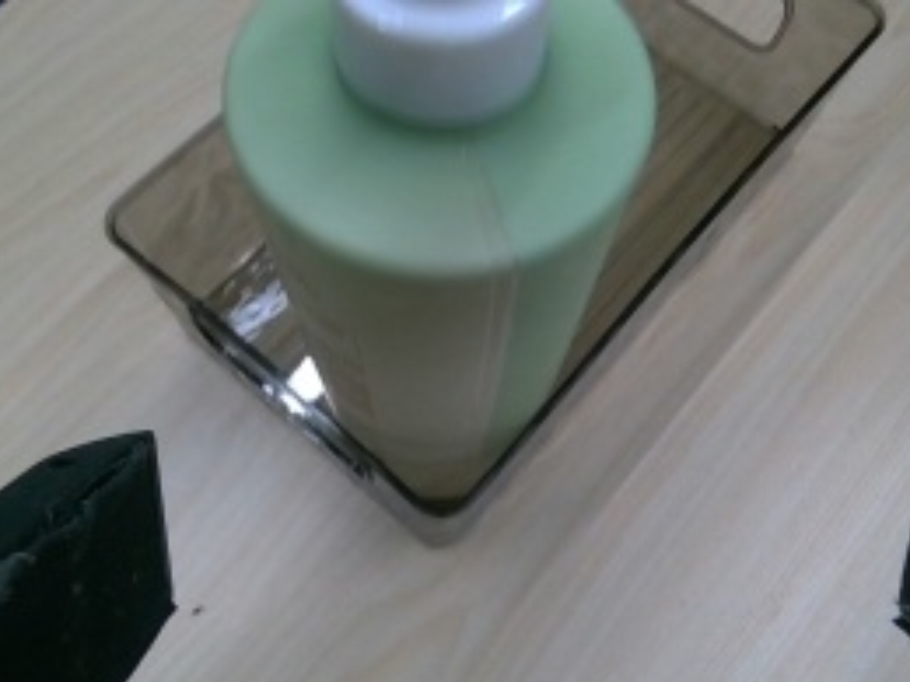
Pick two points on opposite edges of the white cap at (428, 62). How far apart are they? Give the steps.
Physical size ~ 3.3 cm
Opposite edges: (341, 62), (540, 62)
Size in pixels = 540 - 341 = 199 px
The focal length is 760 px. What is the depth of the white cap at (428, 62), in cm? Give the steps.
Depth = focal length * physical size / size in pixels = 760 * 3.3 / 199 = 12.6 cm
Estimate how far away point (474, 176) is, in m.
0.130
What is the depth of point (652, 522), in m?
0.303
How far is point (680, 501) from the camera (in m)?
0.306
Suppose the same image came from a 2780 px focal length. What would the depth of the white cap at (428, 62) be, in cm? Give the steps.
Depth = focal length * physical size / size in pixels = 2780 * 3.3 / 199 = 46.1 cm
